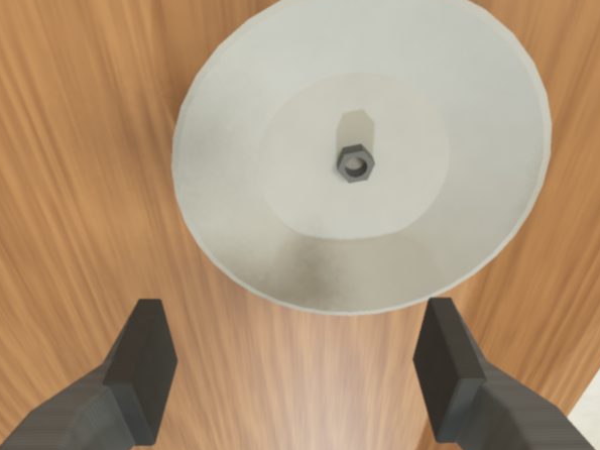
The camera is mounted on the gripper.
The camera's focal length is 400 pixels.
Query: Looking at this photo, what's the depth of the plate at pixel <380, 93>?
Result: Estimated at 18.2 centimeters.
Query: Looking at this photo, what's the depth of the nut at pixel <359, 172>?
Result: Estimated at 20.1 centimeters.
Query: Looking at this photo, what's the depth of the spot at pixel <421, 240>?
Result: Estimated at 22.5 centimeters.
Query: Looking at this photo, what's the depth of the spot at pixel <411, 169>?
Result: Estimated at 20.4 centimeters.
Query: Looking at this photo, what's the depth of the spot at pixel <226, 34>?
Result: Estimated at 17.1 centimeters.
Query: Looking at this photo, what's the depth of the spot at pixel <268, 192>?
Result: Estimated at 21.3 centimeters.
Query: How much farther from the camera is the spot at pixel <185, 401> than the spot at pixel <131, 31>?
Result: Around 16.4 centimeters, I think.
